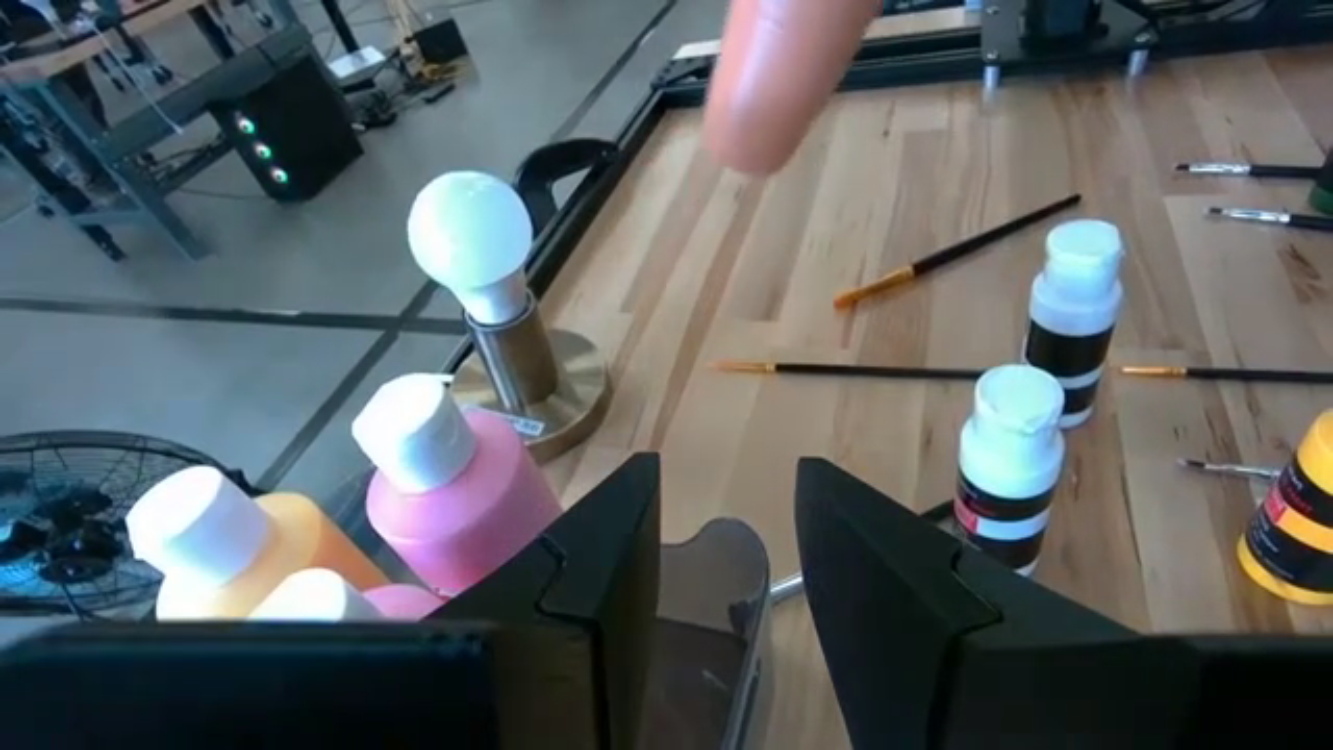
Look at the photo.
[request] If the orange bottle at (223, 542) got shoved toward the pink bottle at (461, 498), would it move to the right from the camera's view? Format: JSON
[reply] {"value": "yes"}
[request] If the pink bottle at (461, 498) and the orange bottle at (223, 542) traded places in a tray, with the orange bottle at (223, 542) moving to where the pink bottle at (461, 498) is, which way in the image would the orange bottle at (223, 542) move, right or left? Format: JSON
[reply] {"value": "right"}
